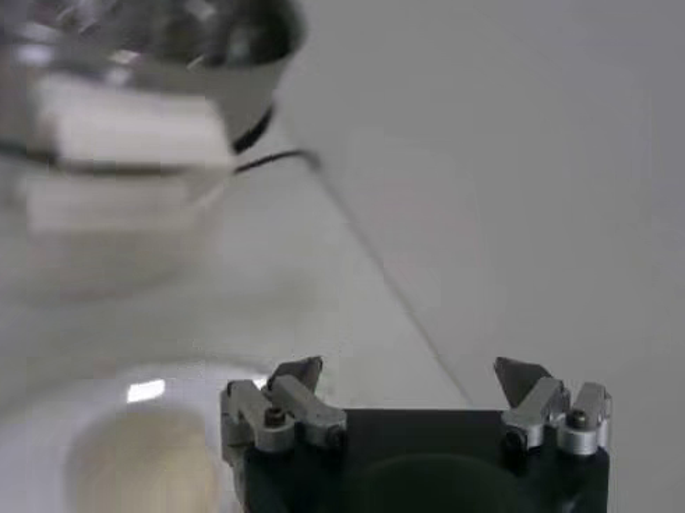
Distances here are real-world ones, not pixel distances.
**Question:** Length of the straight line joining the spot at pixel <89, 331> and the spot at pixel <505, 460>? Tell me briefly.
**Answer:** Straight line: 0.291m.

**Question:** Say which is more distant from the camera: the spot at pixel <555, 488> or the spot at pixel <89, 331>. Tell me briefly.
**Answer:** The more distant is the spot at pixel <89, 331>.

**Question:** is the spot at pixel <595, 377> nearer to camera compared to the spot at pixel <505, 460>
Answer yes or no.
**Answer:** No

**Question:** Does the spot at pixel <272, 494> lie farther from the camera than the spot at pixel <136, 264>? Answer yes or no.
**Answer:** No

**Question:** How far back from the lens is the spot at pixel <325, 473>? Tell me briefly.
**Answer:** That's 0.133m.

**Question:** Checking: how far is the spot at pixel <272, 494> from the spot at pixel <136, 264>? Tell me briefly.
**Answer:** Close to 0.281m.

